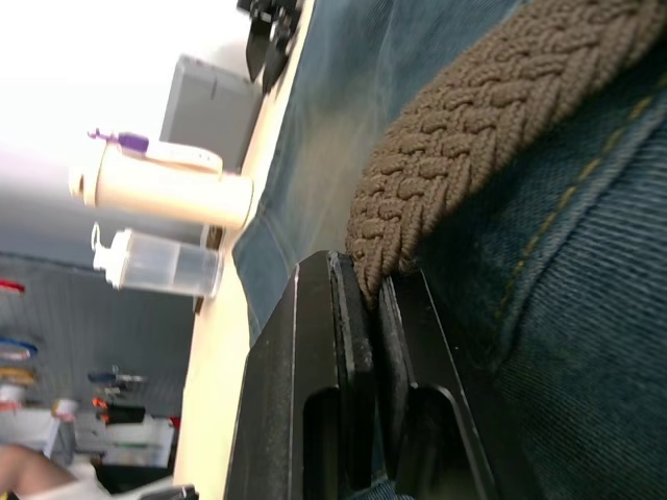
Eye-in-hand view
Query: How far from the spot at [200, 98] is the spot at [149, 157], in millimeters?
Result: Approximately 153mm.
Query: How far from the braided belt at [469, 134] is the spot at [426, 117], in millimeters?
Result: Approximately 10mm.
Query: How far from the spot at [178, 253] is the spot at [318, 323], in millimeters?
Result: Approximately 518mm.
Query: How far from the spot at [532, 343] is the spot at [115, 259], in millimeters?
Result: Approximately 512mm.
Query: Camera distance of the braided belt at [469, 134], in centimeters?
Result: Approximately 6.9cm.
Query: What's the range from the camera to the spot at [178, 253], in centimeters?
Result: Approximately 54.0cm.
